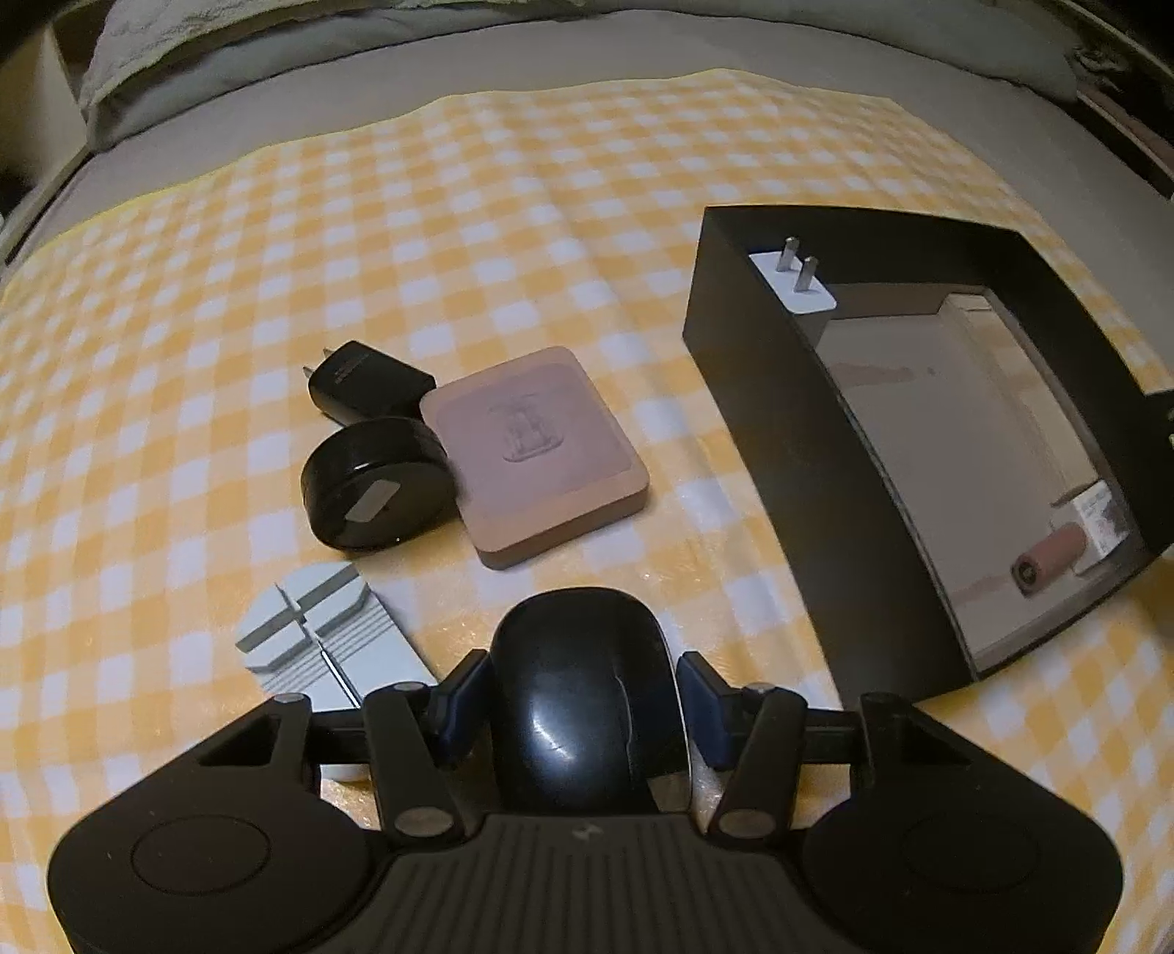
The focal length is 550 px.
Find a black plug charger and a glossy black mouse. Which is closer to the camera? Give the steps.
Black plug charger: at (364, 382), depth ≈ 19.2 cm
Glossy black mouse: at (579, 660), depth ≈ 13.2 cm
Compare the depths: 13.2 < 19.2
Closer: glossy black mouse
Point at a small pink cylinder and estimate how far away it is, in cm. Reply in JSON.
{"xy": [1049, 561], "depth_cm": 16.6}
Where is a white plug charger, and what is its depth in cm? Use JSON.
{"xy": [795, 282], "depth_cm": 17.9}
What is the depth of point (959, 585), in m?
0.179
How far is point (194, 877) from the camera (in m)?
0.041
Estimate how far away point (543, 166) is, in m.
0.297
